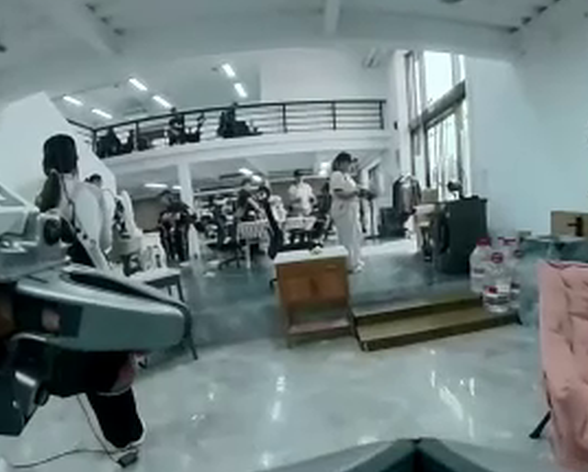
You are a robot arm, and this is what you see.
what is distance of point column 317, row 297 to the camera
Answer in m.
Roughly 2.827 metres.
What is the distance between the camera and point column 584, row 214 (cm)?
The camera is 201.2 centimetres from point column 584, row 214.
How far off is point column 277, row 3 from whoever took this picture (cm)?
The depth is 269.7 centimetres.
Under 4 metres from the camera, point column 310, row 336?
yes
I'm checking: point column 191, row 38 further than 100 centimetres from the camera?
yes
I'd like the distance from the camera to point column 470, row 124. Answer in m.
Its depth is about 4.028 metres.
